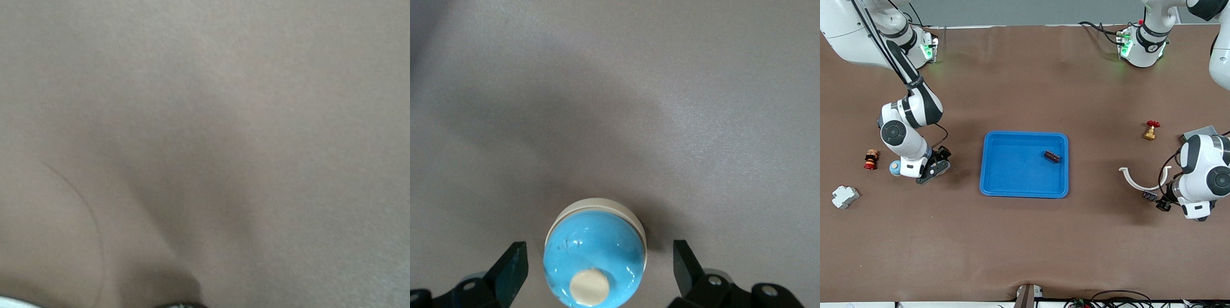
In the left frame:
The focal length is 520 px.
Q1. Estimate the distance between the camera and the point at (65,64).
A: 10in
B: 7in
A1. B

Q2. Please determine how far apart the point at (400,42) and the point at (325,59) are. In inches, please. No need to be exact.
A2. 1in.

Q3. Depth estimate for the point at (400,42), please.
A: 11in
B: 24in
C: 16in
D: 7in
A3. D

Q4. The point at (325,59): less than 16in from camera?
A: No
B: Yes
A4. B

Q5. Please determine how far apart the point at (358,193) and the point at (20,197) are.
A: 3in
B: 5in
C: 16in
D: 9in
A5. B

